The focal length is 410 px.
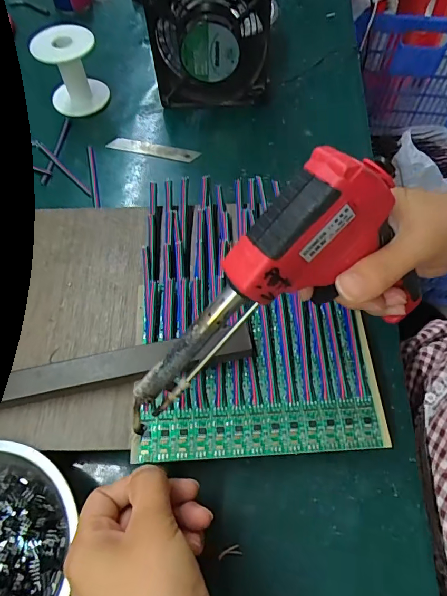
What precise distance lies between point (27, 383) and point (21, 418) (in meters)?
0.027

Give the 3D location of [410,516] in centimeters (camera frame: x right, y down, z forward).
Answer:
(12.3, 14.3, 27.0)

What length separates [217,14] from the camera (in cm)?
40.3

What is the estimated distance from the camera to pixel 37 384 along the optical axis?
0.269 m

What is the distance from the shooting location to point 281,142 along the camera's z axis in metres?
0.447

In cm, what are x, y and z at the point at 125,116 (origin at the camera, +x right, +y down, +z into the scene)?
(-11.2, -20.7, 47.2)

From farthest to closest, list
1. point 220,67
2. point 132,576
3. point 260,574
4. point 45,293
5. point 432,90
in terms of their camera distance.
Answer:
point 432,90 → point 220,67 → point 45,293 → point 260,574 → point 132,576

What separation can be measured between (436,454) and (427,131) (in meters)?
1.287

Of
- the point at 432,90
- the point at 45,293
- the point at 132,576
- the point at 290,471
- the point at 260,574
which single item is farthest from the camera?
the point at 432,90

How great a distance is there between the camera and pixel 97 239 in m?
0.346

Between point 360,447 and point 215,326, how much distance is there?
0.423 feet

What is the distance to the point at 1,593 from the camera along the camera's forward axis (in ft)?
0.809

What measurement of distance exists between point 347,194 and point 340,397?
0.146m

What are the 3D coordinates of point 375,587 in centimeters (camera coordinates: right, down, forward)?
(9.3, 17.8, 25.3)

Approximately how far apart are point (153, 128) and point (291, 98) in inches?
6.34

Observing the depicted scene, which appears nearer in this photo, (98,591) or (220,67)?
(98,591)

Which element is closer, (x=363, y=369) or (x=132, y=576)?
(x=132, y=576)

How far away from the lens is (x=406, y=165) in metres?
0.969

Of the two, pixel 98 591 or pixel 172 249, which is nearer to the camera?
pixel 98 591

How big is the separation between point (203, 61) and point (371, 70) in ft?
3.334

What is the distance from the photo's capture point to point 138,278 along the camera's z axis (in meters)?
0.327

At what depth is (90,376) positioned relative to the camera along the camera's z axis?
27.1 cm

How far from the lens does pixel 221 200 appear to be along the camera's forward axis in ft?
1.168
